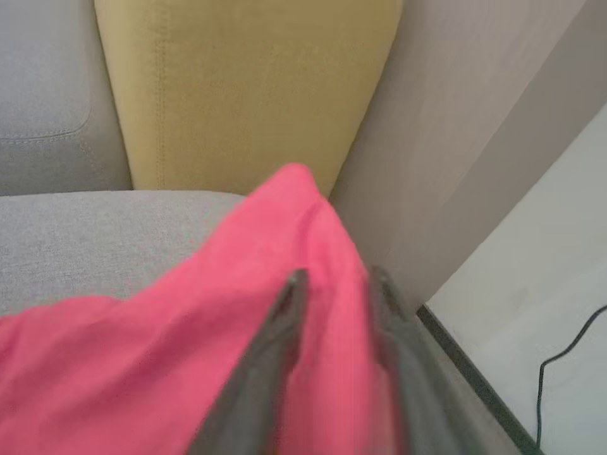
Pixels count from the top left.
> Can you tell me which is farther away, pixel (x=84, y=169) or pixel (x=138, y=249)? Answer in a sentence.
Pixel (x=84, y=169) lies farther out.
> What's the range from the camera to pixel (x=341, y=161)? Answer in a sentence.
The depth is 51.4 centimetres.
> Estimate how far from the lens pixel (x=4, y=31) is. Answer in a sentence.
Pixel (x=4, y=31) sits about 48.9 centimetres away.
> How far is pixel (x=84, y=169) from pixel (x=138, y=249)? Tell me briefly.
Around 24.4 centimetres, point to point.
